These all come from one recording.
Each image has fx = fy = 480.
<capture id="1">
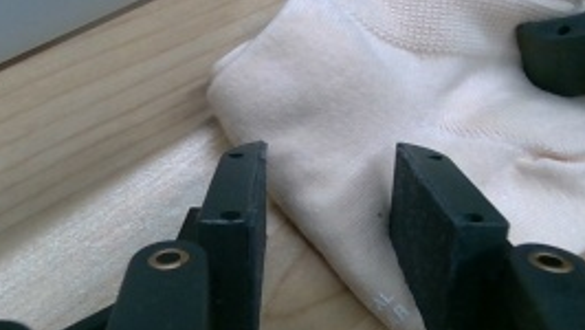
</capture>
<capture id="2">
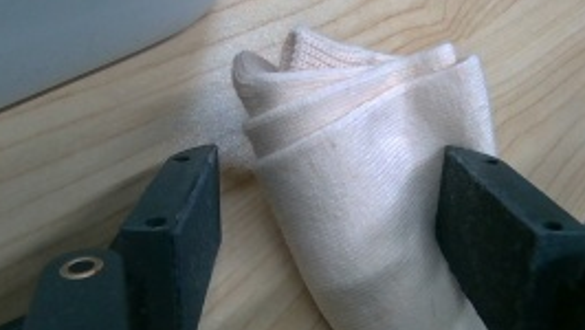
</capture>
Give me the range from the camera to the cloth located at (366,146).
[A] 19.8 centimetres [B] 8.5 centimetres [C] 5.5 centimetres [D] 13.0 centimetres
[B] 8.5 centimetres
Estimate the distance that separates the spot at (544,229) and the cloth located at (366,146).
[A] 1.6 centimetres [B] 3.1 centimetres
[B] 3.1 centimetres
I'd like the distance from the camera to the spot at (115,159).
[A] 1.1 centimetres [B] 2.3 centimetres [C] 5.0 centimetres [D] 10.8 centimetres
[D] 10.8 centimetres
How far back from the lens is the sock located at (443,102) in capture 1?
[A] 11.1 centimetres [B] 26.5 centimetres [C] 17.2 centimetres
[A] 11.1 centimetres
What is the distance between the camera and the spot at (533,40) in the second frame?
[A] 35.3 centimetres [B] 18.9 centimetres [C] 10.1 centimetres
[B] 18.9 centimetres
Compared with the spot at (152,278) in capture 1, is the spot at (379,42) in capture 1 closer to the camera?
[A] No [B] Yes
[A] No
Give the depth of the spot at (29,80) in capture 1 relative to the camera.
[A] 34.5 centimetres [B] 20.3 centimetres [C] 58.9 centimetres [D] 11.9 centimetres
[D] 11.9 centimetres
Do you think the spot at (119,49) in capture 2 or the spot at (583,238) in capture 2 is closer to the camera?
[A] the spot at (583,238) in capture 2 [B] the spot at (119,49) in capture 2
[A] the spot at (583,238) in capture 2
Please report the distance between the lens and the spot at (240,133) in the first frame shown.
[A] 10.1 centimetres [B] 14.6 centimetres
[A] 10.1 centimetres
